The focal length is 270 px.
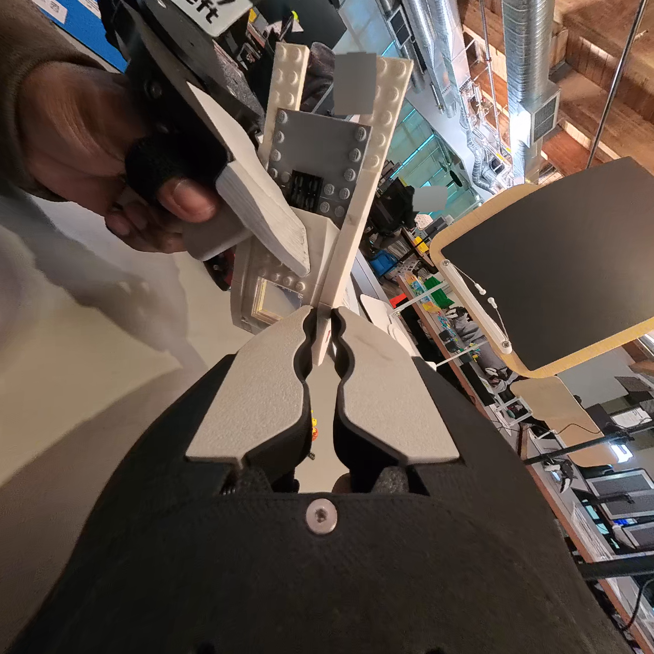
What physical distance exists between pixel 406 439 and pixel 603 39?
439.5cm

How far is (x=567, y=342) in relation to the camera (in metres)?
0.46

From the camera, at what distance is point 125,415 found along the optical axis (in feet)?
0.51

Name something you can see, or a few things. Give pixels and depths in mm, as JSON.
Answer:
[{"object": "grey studded plate", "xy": [318, 148], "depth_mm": 125}]

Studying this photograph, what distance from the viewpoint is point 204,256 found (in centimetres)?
14.4

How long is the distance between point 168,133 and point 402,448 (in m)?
0.15

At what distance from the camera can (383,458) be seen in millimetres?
65

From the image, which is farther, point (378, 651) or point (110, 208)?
point (110, 208)

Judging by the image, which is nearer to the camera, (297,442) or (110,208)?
(297,442)

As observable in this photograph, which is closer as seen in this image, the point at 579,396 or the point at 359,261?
the point at 359,261

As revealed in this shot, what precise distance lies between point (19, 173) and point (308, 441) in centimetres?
21.7

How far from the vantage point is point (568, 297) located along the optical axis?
1.555ft

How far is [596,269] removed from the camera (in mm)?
474

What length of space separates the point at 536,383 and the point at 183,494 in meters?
1.86

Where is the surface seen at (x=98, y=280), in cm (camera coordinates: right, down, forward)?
(-15.6, -3.2, 18.8)

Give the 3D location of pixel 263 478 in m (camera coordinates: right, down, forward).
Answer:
(-0.014, 0.033, 0.059)

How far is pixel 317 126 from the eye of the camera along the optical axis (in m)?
0.12

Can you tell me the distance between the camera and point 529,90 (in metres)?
3.12
